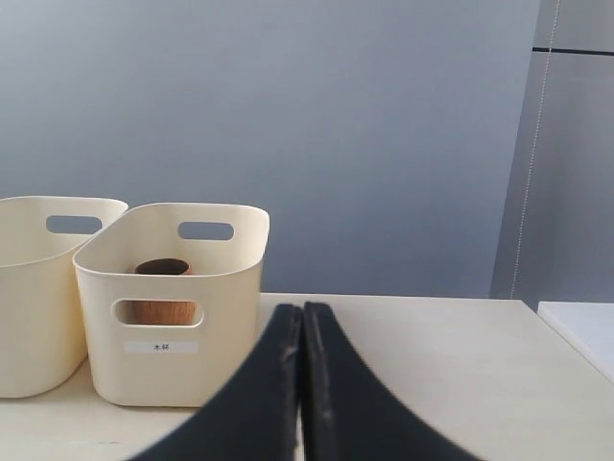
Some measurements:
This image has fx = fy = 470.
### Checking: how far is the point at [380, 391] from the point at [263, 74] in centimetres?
88.1 centimeters.

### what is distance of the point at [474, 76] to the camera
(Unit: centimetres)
91.1 centimeters.

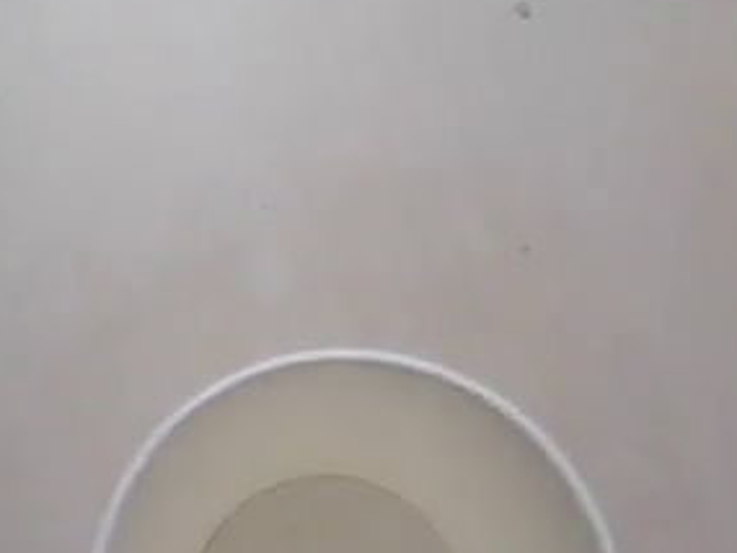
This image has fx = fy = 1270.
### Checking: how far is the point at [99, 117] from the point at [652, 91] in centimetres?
12.2 centimeters.

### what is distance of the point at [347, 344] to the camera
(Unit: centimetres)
26.7 centimeters.

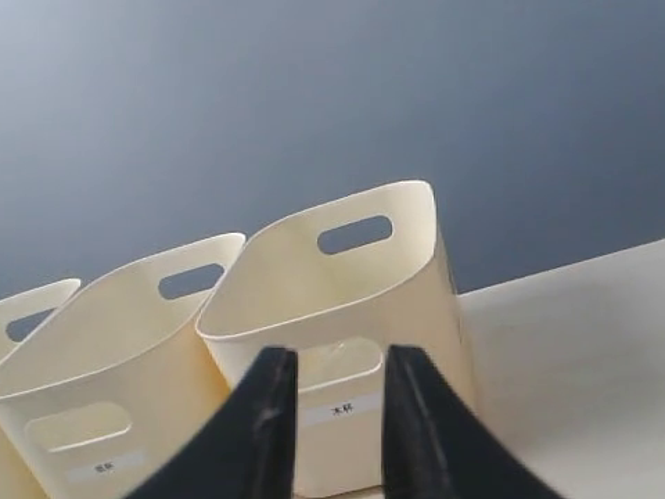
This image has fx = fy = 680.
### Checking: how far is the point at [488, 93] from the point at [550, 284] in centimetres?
35.2 centimeters.

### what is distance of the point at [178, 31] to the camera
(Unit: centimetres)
92.7 centimeters.

